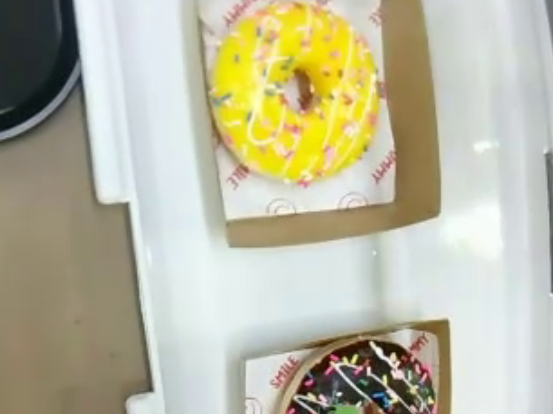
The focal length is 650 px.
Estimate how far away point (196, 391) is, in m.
0.35
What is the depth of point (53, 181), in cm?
32.8
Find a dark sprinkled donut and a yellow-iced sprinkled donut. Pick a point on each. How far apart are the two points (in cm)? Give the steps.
Dark sprinkled donut: at (360, 371), depth ≈ 33.2 cm
Yellow-iced sprinkled donut: at (293, 82), depth ≈ 32.9 cm
Offset across the image ≈ 15.6 cm
Depth offset = 33.2 - 32.9 = 0.3 cm
Total distance = sqrt(offset across the image^2 + depth offset^2) = sqrt(15.6^2 + 0.3^2) = 15.6 cm
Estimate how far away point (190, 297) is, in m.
0.34
